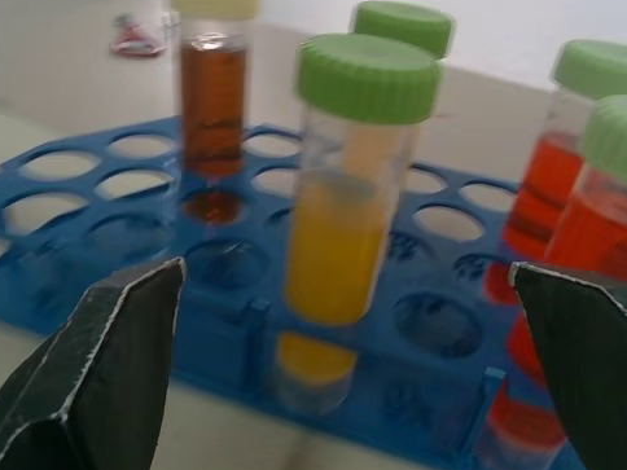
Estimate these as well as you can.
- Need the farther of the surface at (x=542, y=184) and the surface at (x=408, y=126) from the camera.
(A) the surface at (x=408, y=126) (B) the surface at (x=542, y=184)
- B
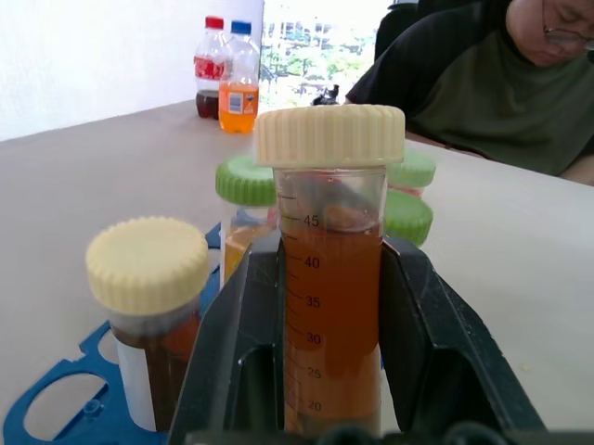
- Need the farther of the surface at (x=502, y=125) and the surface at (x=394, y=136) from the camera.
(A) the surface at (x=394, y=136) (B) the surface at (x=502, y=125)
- B
